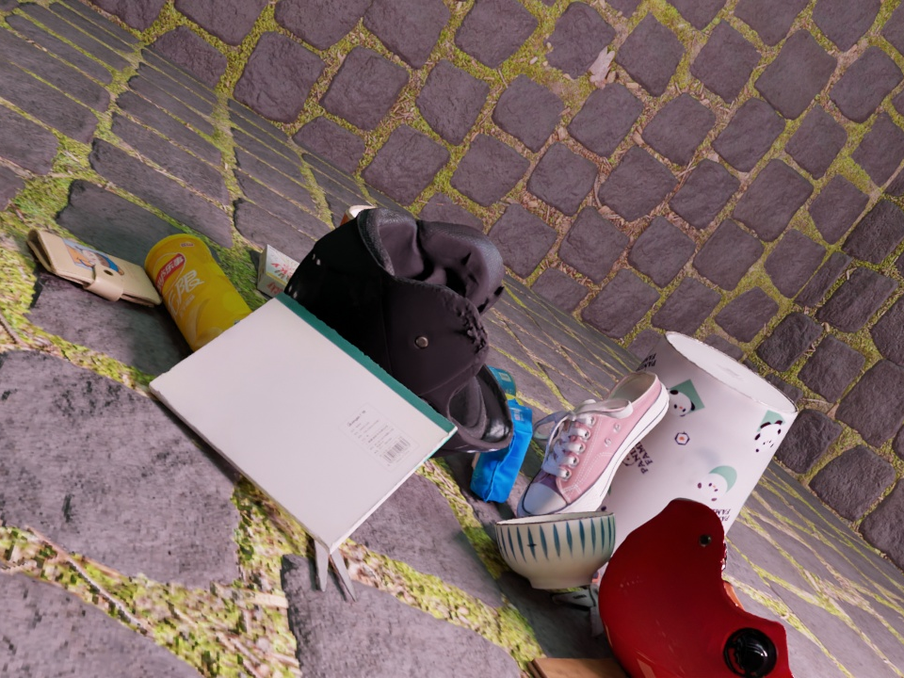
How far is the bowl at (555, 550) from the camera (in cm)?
83.6
